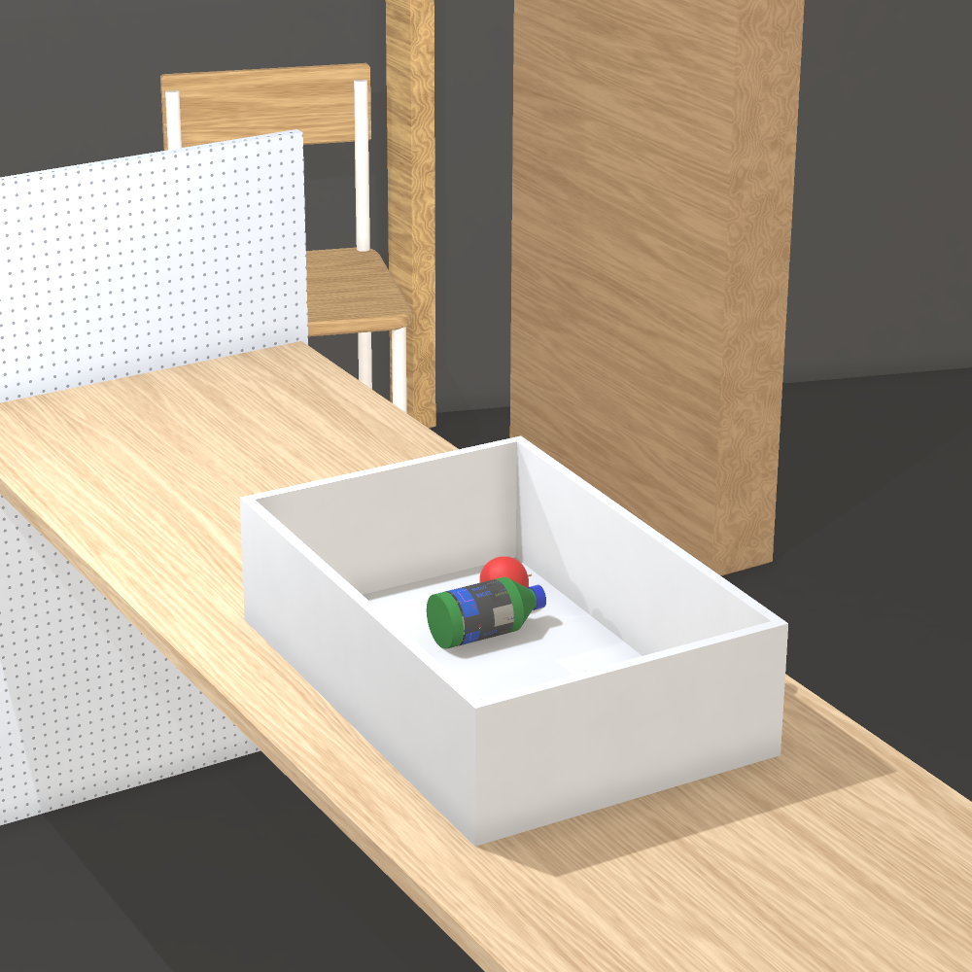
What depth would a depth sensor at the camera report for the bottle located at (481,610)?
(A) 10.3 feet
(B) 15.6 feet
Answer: (A) 10.3 feet
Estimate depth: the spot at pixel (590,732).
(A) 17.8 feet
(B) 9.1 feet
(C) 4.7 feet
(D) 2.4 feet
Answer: (B) 9.1 feet
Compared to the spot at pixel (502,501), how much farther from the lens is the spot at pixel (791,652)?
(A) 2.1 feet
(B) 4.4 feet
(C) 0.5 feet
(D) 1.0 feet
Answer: (B) 4.4 feet
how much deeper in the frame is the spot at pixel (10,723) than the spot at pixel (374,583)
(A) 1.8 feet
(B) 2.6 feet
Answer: (B) 2.6 feet
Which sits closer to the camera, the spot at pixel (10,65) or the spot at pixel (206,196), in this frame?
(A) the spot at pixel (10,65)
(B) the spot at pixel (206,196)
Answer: (B) the spot at pixel (206,196)
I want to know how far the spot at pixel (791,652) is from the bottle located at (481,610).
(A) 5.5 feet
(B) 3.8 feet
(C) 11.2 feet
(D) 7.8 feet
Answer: (A) 5.5 feet
